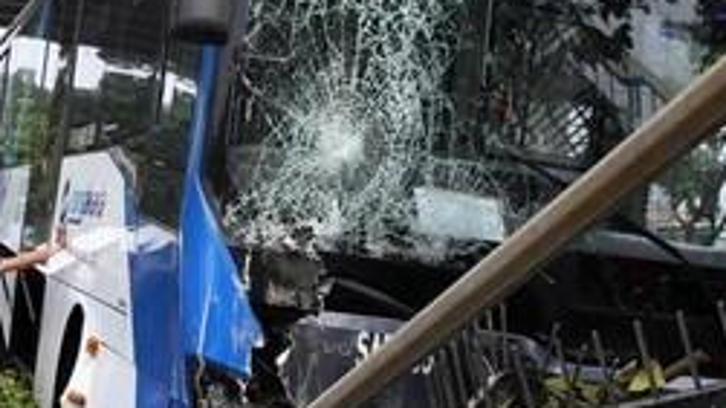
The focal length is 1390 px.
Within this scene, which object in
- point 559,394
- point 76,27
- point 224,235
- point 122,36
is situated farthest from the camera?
point 76,27

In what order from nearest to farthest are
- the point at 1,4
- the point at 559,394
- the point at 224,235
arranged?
the point at 559,394, the point at 224,235, the point at 1,4

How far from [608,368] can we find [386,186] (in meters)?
1.64

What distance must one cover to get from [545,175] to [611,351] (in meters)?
0.69

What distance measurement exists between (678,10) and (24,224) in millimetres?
5996

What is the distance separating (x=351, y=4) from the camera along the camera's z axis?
515cm

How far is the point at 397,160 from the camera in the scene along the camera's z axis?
5.09m

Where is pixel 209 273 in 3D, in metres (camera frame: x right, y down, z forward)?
(-0.54, 0.24, 4.98)

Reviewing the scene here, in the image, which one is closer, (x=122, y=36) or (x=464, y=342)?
(x=464, y=342)

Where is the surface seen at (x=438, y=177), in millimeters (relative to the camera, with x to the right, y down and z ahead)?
(277, -96, 5097)

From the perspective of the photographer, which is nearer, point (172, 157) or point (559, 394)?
point (559, 394)

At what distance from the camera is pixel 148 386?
563 centimetres

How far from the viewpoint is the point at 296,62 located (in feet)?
16.7

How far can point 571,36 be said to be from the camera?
522 cm

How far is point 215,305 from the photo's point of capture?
16.2ft

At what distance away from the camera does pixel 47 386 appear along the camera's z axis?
8281 mm

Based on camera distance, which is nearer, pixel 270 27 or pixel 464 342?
pixel 464 342

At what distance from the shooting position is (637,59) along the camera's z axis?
207 inches

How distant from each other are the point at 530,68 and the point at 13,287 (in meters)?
6.00

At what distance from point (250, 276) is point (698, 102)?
259 cm

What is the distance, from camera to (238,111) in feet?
16.7

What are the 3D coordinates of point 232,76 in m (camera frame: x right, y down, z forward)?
(-0.48, -0.47, 5.07)

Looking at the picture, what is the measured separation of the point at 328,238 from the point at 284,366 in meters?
0.56
